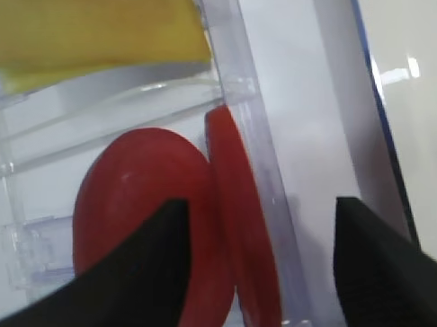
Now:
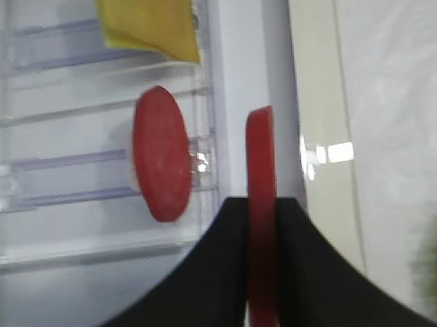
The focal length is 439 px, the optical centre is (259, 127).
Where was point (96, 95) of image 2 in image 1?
[93, 124]
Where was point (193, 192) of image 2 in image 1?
hidden
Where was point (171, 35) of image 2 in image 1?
[140, 31]
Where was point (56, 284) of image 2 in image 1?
out of view
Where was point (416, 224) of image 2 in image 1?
out of view
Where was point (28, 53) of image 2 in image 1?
hidden
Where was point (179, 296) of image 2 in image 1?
on the gripper
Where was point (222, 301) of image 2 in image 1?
on the gripper
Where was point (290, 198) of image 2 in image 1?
on the gripper
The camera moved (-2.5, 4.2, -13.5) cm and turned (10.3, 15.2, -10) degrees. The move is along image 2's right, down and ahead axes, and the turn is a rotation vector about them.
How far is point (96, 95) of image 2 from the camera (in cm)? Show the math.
In image 1: (93, 124)
Lens distortion: small
Without the rotation = (93, 124) rotated by (-10.3, -15.2, 10) degrees = (-65, 164)
Shift in x = -65 - 96 = -161 px
Pixels from centre = -65 - 259 = -324 px
Depth = (focal length × move right - pixels from centre × move ahead) / shift = (439 × (-2.5) - (-324) × (-13.5)) / (-161) = (-1097.5 - 4374) / (-161) = -5471.5 / (-161) = 34.0 cm
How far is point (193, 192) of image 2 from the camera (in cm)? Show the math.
In image 1: hidden, so can't triangulate
Estimated depth ≈ 31.2 cm
